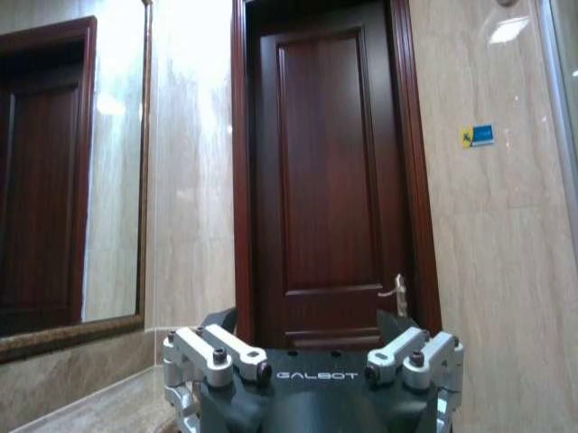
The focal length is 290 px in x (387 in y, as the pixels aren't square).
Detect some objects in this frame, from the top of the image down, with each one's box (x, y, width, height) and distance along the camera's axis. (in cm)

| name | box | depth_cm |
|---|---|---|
| framed wall mirror | [0, 0, 152, 363] | 159.6 |
| dark brown wooden door | [251, 3, 161, 345] | 135.4 |
| dark brown wooden door | [0, 65, 84, 270] | 159.6 |
| blue and yellow sticker | [462, 124, 32, 25] | 121.5 |

